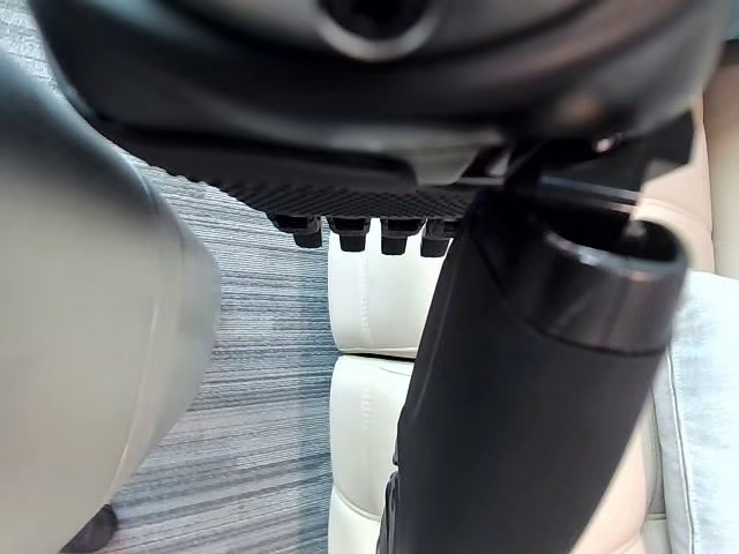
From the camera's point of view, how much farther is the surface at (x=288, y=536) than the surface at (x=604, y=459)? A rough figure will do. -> 54 centimetres
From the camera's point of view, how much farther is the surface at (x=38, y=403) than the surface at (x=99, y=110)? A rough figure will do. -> 6 centimetres
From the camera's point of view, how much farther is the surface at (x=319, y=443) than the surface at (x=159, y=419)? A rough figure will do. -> 45 centimetres
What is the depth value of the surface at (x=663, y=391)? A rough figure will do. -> 40 centimetres
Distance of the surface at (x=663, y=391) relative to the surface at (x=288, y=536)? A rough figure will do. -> 61 centimetres
